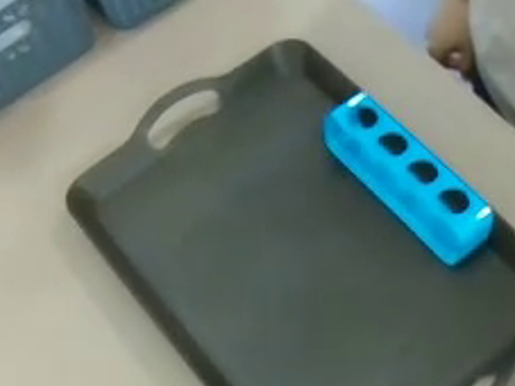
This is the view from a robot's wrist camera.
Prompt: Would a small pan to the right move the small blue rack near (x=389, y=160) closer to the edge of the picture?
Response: no

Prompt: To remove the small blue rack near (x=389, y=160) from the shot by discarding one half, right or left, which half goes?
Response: right

